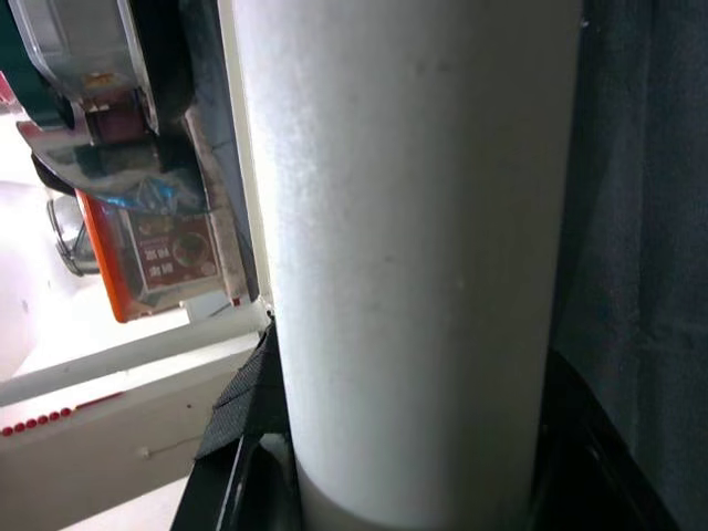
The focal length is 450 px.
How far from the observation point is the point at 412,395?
0.054m

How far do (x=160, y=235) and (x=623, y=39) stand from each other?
1123 mm

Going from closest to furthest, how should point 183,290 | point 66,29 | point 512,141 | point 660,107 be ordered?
point 512,141, point 660,107, point 66,29, point 183,290

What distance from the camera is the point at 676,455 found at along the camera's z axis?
0.135 metres

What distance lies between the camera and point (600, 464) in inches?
2.45

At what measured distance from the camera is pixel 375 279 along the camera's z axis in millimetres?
52

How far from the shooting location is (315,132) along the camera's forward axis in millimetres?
50

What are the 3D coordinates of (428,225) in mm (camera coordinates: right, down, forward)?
(8, -4, 49)

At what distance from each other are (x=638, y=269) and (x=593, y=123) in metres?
0.044

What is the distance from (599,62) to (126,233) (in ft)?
3.699

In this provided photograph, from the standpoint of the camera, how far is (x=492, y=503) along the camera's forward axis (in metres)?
0.060

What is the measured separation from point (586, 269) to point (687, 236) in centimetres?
3.3

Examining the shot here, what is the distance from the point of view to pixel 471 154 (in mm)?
47

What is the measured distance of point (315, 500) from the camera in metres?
0.062

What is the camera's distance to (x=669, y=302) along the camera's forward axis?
0.124 metres

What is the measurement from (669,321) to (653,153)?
47 millimetres

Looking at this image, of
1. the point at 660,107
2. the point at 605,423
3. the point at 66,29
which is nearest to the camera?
the point at 605,423

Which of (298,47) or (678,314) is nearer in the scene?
(298,47)

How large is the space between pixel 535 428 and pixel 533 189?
0.034m

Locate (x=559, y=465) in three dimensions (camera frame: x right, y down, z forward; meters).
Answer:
(0.029, 0.029, 0.065)

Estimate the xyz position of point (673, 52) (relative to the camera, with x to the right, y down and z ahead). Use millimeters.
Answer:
(75, -51, 107)

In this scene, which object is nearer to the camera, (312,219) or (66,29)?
(312,219)

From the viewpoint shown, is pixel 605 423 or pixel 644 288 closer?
pixel 605 423
